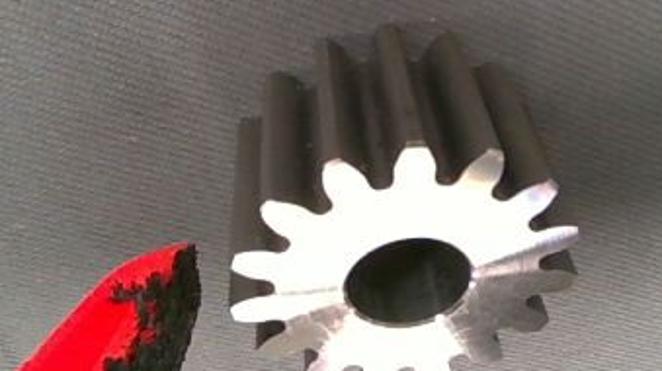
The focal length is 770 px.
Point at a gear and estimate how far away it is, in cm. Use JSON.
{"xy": [455, 266], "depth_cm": 9.4}
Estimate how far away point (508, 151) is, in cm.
9.1
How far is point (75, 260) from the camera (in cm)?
11.5
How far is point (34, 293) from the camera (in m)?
0.118
